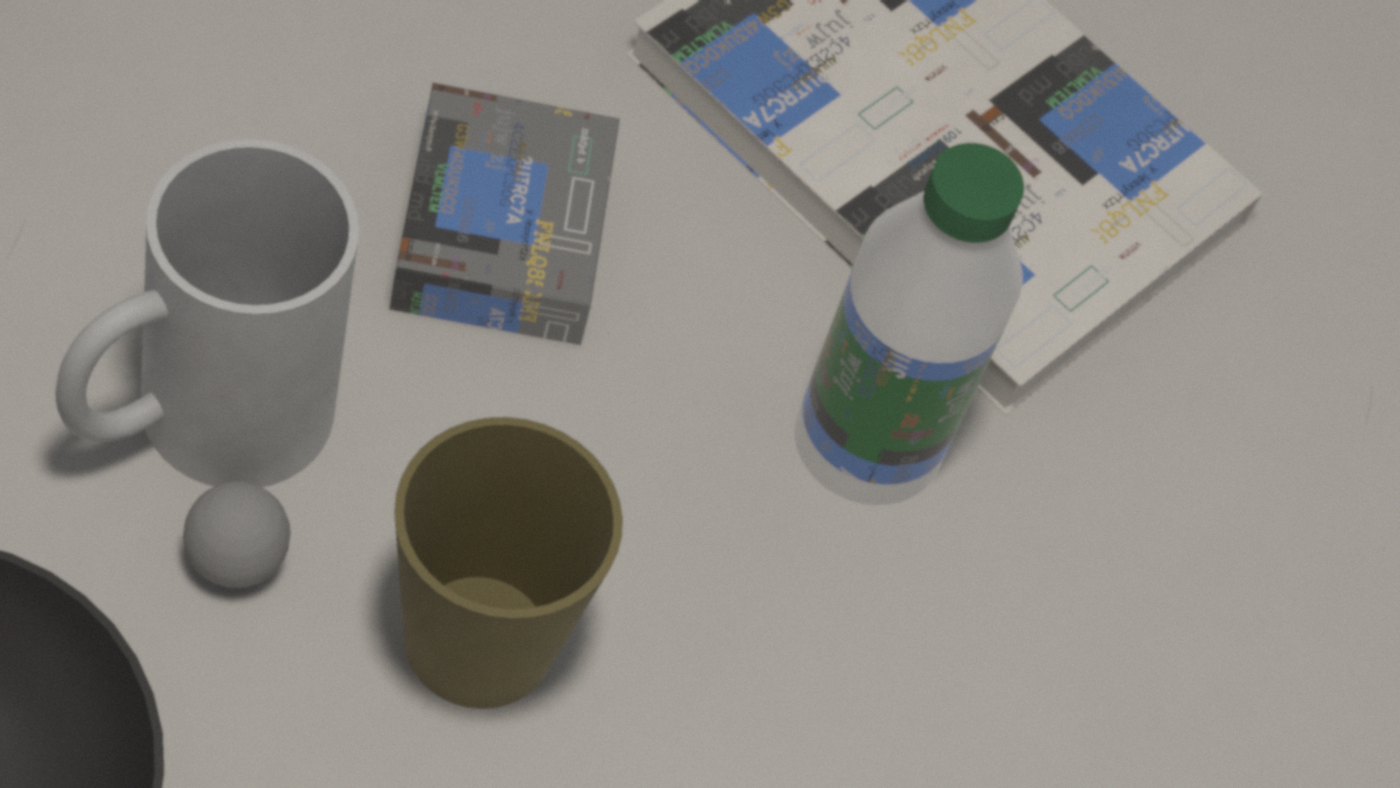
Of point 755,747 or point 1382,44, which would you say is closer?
point 755,747

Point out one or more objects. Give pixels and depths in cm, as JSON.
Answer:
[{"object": "bottle", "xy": [914, 331], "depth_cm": 99.3}, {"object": "box", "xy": [505, 214], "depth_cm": 109.1}]

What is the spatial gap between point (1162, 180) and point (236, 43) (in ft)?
1.161

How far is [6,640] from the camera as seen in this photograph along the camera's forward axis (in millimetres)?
985

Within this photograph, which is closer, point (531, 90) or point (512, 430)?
point (512, 430)

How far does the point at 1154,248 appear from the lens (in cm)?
114.1

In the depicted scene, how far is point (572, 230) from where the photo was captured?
109.3 cm

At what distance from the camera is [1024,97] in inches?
46.02

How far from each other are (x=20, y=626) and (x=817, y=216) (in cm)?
33.7

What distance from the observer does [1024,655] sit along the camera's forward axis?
106.5 cm

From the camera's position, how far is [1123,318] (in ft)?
3.764

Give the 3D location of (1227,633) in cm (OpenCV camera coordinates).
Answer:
(18.7, 8.5, 108.4)

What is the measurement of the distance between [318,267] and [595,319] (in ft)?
0.403

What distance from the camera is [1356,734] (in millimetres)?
1071

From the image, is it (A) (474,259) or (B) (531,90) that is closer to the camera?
(A) (474,259)

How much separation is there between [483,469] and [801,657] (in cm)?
13.7

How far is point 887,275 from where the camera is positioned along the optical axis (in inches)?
39.02

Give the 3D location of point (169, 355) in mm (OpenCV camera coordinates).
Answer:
(-172, -13, 990)
